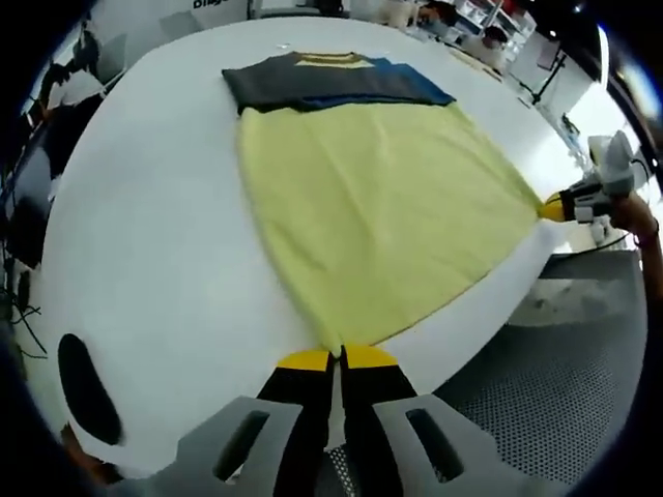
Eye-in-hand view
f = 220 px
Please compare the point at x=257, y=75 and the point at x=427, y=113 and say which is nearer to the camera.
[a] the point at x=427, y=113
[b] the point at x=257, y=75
b
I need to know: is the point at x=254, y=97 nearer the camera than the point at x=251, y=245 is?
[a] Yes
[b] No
b
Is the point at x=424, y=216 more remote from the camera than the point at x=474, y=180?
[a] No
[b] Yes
a
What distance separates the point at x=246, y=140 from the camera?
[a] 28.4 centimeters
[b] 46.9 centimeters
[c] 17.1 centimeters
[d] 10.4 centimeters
c
